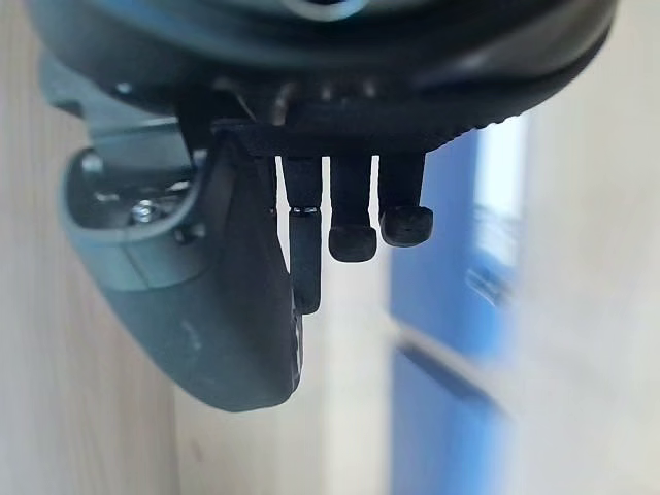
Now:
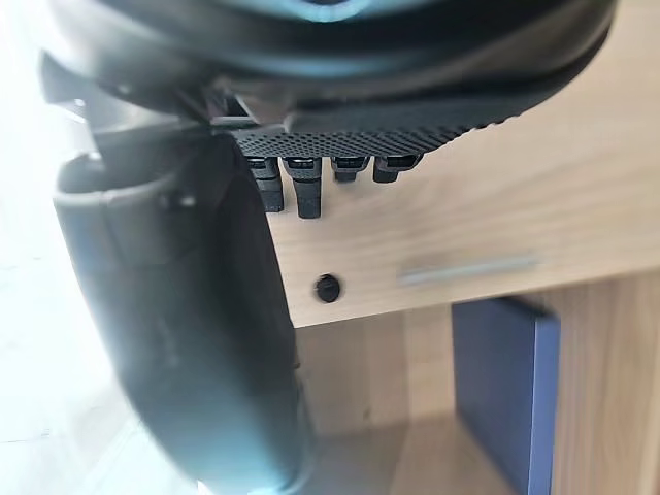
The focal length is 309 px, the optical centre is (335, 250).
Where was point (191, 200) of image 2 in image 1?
on the gripper
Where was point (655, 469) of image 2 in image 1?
out of view
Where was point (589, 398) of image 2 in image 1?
out of view
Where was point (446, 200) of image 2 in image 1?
hidden
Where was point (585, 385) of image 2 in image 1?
out of view
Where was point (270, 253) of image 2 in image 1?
on the gripper
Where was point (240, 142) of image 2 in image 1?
on the gripper
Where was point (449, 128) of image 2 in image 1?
on the gripper
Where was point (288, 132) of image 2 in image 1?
on the gripper
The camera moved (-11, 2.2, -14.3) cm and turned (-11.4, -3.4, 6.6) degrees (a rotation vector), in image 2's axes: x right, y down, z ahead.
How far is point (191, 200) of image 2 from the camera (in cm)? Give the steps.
Same point in image 1: it moves with the camera, so can't triangulate
Estimated depth: about 4.8 cm
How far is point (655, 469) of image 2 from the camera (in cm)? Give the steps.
Same point in image 1: out of view, so can't triangulate
Estimated depth: about 29.9 cm
